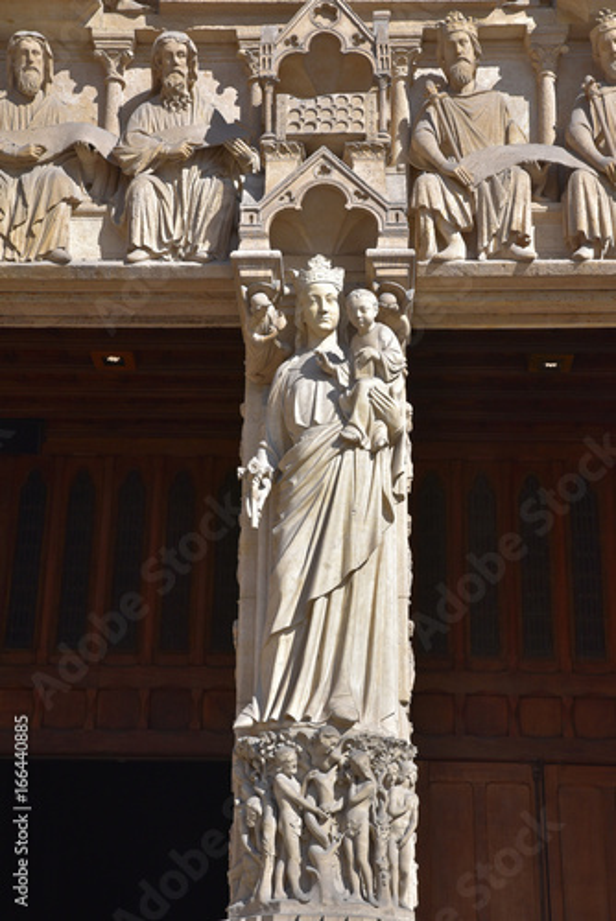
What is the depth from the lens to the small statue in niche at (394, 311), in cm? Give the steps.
Edges: (403, 287), (403, 348)
Actual span across the line of sight: about 34.3 cm
Apparent span = 348 - 287 = 61 px
Focal length: about 2800 px
Distance = focal length * actual span / apparent span = 2800 * 34.3 / 61 = 1574.4 cm
